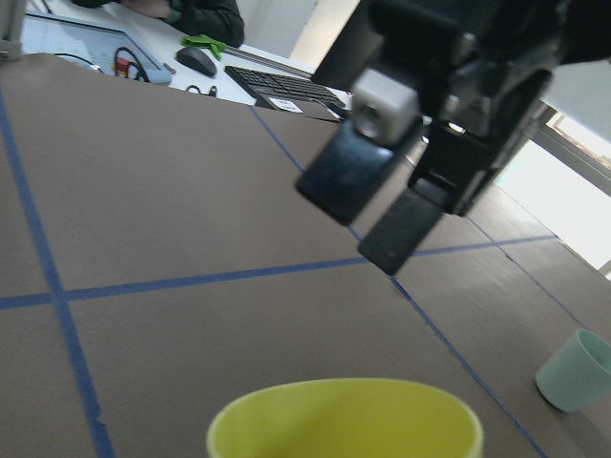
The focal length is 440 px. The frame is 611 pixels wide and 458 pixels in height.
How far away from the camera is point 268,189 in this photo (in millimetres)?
622

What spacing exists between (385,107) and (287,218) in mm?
467

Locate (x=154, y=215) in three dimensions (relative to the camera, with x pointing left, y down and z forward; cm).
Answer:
(15.9, -1.7, 46.5)

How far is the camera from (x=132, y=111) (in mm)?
604

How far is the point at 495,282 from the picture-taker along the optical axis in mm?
758

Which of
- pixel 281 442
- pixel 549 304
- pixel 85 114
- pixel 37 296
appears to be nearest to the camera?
pixel 281 442

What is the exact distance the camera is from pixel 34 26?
809mm

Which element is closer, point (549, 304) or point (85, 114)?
point (85, 114)

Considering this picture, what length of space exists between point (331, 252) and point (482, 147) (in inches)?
15.62

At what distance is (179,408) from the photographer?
1.045ft

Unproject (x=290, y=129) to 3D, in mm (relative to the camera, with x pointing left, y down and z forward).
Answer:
(28, -191, 833)

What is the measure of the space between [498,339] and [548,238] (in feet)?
2.046

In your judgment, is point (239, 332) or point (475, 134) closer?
point (475, 134)

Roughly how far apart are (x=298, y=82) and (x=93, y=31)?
0.645 meters

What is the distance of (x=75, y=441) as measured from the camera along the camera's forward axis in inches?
10.64

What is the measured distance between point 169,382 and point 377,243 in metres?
0.210

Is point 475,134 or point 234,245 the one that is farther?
point 234,245

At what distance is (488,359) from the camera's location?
1.852 ft

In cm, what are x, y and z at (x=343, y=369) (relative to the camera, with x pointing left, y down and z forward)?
(-3.6, 13.4, 42.7)

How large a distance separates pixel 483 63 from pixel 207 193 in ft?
1.458

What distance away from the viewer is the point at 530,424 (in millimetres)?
504

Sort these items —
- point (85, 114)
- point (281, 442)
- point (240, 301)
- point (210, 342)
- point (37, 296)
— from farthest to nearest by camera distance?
point (85, 114), point (240, 301), point (210, 342), point (37, 296), point (281, 442)

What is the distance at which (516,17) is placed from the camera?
0.442 ft
